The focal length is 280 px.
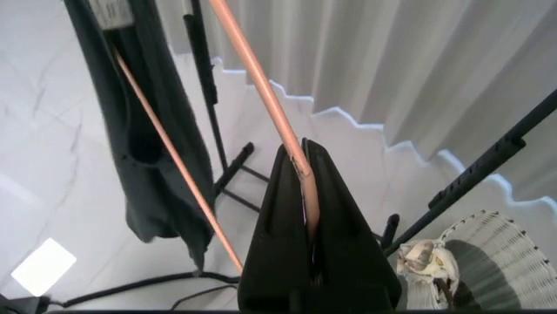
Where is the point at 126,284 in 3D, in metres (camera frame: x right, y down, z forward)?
(-0.538, 0.462, 1.014)

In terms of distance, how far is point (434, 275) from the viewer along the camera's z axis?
0.569m

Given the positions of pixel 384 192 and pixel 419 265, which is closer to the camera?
pixel 419 265

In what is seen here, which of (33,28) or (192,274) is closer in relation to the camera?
(192,274)

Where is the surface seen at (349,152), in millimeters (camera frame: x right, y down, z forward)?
(362, -25, 1372)

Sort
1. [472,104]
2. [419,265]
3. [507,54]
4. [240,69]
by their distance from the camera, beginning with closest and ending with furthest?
1. [419,265]
2. [507,54]
3. [472,104]
4. [240,69]

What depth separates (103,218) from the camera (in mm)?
1149

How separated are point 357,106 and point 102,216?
124.7cm

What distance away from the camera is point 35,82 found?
159.7 centimetres

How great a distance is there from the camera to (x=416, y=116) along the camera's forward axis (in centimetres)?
122.8

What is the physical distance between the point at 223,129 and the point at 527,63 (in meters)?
1.220

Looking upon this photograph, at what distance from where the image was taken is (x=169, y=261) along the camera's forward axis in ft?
3.485

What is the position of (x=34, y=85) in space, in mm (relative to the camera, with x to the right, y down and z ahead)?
(-1365, -405, 1583)

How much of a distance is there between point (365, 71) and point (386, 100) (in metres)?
0.177

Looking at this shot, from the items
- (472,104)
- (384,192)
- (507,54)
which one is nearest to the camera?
(507,54)

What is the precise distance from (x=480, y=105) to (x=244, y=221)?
1.020 metres

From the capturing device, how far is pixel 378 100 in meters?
1.302

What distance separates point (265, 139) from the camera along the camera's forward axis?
55.42 inches

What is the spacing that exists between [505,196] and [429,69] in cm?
71.6

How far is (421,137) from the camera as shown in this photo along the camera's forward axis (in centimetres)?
131.1

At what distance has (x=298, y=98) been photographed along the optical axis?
1.556 m

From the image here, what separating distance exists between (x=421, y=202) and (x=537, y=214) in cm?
51.1

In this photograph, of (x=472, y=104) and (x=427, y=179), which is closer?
(x=472, y=104)
